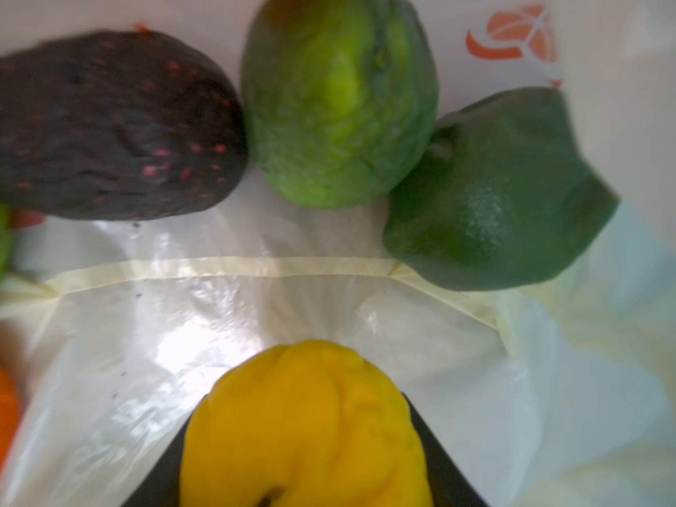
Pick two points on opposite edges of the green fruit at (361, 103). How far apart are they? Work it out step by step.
Real span ~ 5.0 cm
Opposite edges: (245, 103), (437, 103)
Span in pixels = 437 - 245 = 192 px
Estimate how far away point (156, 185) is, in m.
0.079
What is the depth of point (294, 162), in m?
0.076
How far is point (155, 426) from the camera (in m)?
0.142
